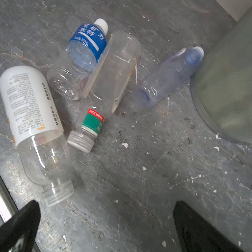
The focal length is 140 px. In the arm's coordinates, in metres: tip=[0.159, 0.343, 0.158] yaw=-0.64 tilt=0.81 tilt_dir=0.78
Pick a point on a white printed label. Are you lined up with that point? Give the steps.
White printed label: pixel (28, 102)
Going straight down, the gripper lands at: (92, 189)
Error right in the picture ≈ -0.091 m
Error up in the picture ≈ 0.106 m
Picture right, in the arm's axes = (cos(yaw), sin(yaw)) = (cos(-0.64), sin(-0.64)) = (0.802, -0.597)
Picture up, in the arm's axes = (-sin(yaw), cos(yaw)) = (0.597, 0.802)
Move = error right × picture right + error up × picture up = -0.091 × (0.802, -0.597) + 0.106 × (0.597, 0.802) = (-0.010, 0.139) m
Target = tip + move = (0.159, 0.343) + (-0.010, 0.139) = (0.149, 0.482) m
Distance to move = √((-0.010)² + 0.139²) = 0.139 m
Lined up (within 0.02 m)? 0.139 ≥ 0.02, so no
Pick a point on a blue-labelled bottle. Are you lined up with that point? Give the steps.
Blue-labelled bottle: pixel (83, 50)
Going straight down, the gripper lands at: (92, 189)
Error right in the picture ≈ -0.025 m
Error up in the picture ≈ 0.204 m
Picture right, in the arm's axes = (cos(yaw), sin(yaw)) = (cos(-0.64), sin(-0.64)) = (0.802, -0.597)
Picture up, in the arm's axes = (-sin(yaw), cos(yaw)) = (0.597, 0.802)
Move = error right × picture right + error up × picture up = -0.025 × (0.802, -0.597) + 0.204 × (0.597, 0.802) = (0.102, 0.179) m
Target = tip + move = (0.159, 0.343) + (0.102, 0.179) = (0.261, 0.522) m
Distance to move = √(0.102² + 0.179²) = 0.206 m
Lined up (within 0.02 m)? 0.206 ≥ 0.02, so no
